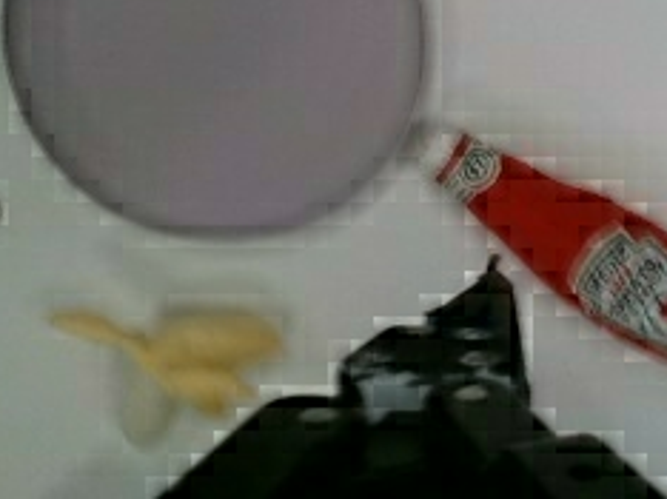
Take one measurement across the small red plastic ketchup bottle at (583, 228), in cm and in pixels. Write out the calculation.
Actual span: about 6.0 cm
Edges: (547, 282), (604, 197)
Span in pixels = sqrt((604 - 547)^2 + (282 - 197)^2) = 102 px
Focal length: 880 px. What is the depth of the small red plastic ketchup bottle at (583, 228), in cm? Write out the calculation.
Distance = focal length * actual span / span in pixels = 880 * 6.0 / 102 = 51.8 cm
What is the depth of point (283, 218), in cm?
51.6
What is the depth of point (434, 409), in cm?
10.6
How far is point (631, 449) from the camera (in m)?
0.528
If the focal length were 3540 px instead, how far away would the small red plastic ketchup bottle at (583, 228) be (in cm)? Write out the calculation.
Distance = focal length * actual span / span in pixels = 3540 * 6.0 / 102 = 208.2 cm
